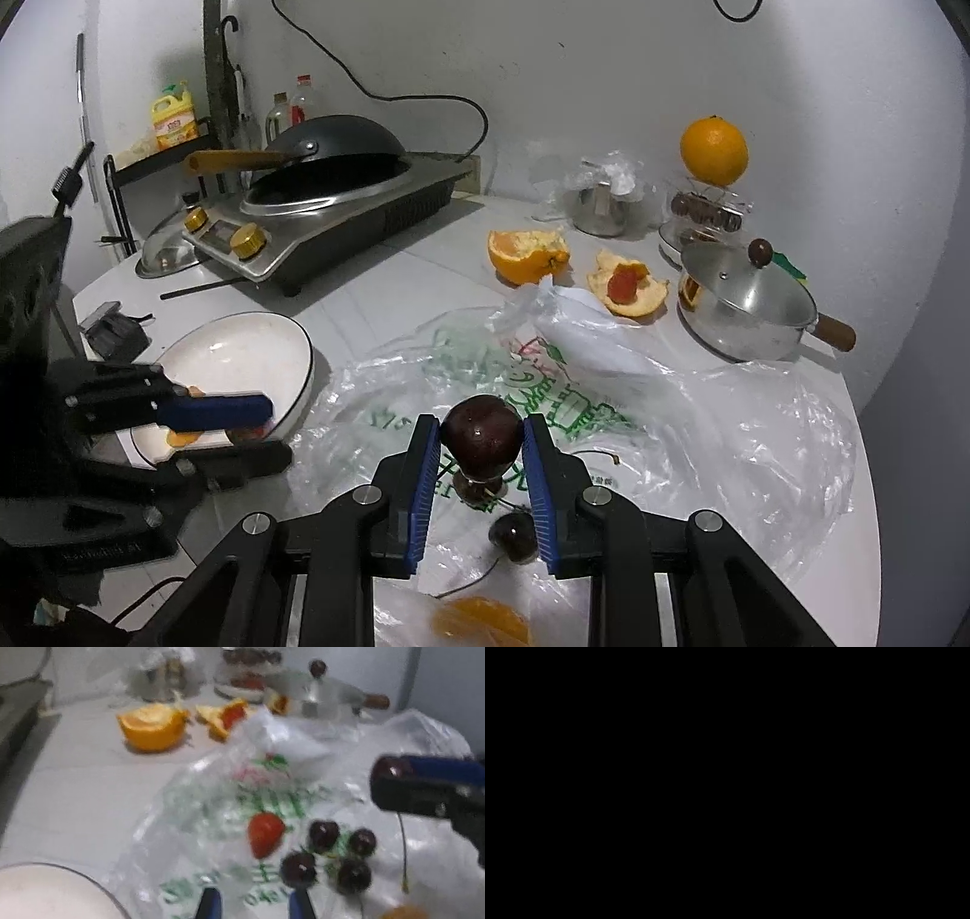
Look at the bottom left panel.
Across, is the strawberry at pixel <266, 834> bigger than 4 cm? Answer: No.
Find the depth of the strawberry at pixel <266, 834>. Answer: Somewhere near 0.25 m.
